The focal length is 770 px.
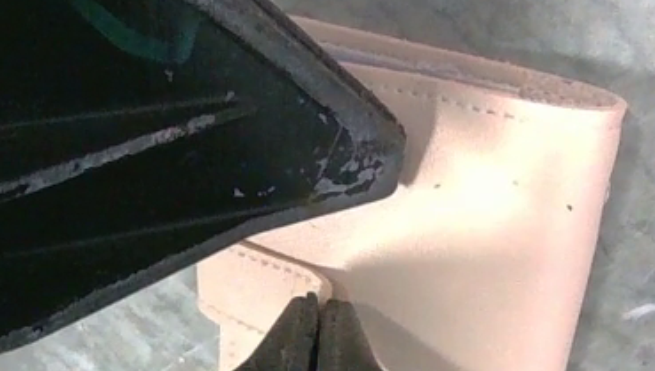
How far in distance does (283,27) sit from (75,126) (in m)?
0.031

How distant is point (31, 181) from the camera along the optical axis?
9.4cm

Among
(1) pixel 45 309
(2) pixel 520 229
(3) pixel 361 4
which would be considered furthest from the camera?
(3) pixel 361 4

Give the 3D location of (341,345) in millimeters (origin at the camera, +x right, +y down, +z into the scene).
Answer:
(2, 24, 114)

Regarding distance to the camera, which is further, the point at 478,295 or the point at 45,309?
the point at 478,295

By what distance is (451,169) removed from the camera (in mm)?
136

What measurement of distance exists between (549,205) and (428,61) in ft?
0.121

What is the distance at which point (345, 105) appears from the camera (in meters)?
0.118

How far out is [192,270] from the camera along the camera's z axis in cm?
19.5

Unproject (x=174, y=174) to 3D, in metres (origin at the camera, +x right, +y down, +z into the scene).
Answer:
(-0.022, -0.001, 0.113)

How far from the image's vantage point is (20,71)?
9.2 centimetres

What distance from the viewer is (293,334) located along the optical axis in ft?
0.396

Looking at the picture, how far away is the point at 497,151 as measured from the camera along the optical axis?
13.0 centimetres

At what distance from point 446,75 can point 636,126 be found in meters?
0.035

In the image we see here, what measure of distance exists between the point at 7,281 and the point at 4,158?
0.019 metres

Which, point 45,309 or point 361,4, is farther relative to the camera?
point 361,4

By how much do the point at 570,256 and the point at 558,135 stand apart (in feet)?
0.071

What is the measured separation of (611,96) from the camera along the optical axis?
0.129m

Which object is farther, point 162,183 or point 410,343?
point 410,343

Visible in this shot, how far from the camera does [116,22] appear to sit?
0.094 m

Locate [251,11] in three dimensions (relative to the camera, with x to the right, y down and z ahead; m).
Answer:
(-0.010, -0.022, 0.100)

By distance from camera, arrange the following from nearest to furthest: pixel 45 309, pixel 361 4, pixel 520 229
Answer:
1. pixel 45 309
2. pixel 520 229
3. pixel 361 4

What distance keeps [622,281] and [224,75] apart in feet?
0.279
